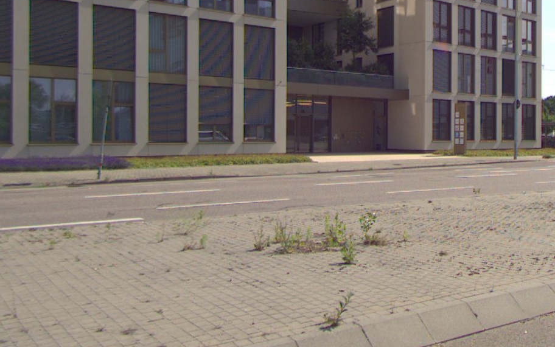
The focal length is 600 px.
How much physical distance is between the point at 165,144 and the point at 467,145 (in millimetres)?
19802

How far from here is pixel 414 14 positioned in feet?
139

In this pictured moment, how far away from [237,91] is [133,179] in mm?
16463

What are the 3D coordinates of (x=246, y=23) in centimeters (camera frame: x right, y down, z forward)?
(-169, -832, 3483)

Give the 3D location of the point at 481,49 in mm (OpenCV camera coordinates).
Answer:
(16158, -9417, 45288)

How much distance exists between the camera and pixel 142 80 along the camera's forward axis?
3181cm

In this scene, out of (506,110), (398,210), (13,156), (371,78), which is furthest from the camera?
(506,110)

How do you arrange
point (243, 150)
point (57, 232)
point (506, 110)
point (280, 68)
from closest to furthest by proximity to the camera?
point (57, 232) → point (243, 150) → point (280, 68) → point (506, 110)

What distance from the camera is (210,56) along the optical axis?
3378 centimetres

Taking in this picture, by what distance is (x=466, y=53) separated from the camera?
4504 centimetres

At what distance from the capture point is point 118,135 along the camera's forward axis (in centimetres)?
3173

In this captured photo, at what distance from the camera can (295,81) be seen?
126ft

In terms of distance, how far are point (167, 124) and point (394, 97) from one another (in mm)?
19039

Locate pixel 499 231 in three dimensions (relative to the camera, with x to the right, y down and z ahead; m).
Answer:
(2.69, 0.69, 7.00)

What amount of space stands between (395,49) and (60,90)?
24.2 m

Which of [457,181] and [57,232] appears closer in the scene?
[57,232]

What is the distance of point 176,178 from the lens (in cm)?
1927

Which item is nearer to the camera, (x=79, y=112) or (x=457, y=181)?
(x=457, y=181)

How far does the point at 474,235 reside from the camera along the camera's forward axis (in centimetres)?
690

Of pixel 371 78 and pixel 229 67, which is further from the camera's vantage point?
pixel 371 78

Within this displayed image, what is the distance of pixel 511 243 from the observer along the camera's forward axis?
638cm

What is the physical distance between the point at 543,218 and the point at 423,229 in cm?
204

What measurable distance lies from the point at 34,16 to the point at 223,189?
19.3 meters
